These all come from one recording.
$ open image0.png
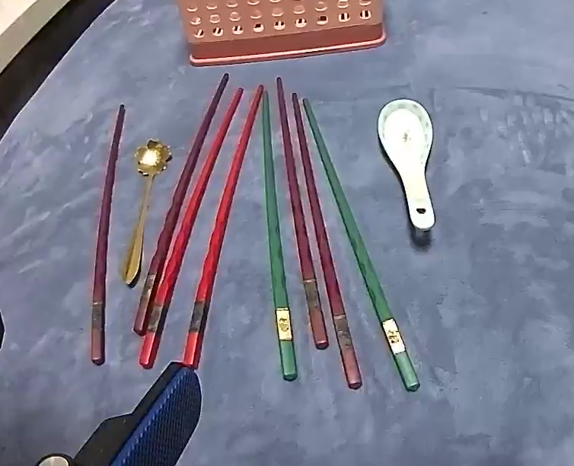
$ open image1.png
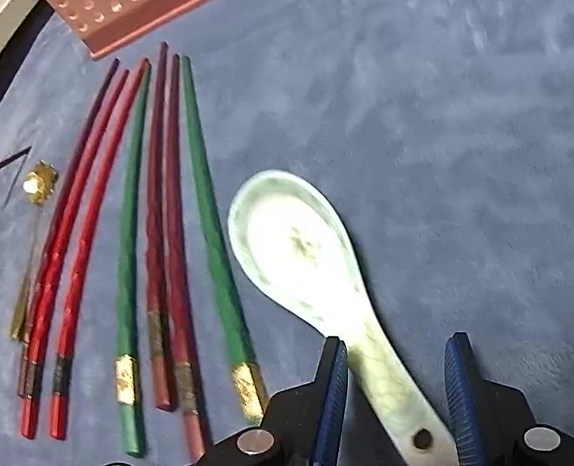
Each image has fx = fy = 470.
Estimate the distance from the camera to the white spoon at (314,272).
Approximately 15.7 cm.
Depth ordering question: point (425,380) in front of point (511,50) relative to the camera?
Yep.
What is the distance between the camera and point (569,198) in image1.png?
Approximately 13.1 cm.
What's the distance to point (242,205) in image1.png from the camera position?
Approximately 17.3 cm.
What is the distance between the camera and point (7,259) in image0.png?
Approximately 33.4 cm.
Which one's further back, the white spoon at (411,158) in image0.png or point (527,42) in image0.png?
Point (527,42) in image0.png.
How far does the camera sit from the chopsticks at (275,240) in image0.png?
Approximately 29.3 cm.
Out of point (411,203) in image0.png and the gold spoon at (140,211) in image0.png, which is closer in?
Point (411,203) in image0.png.
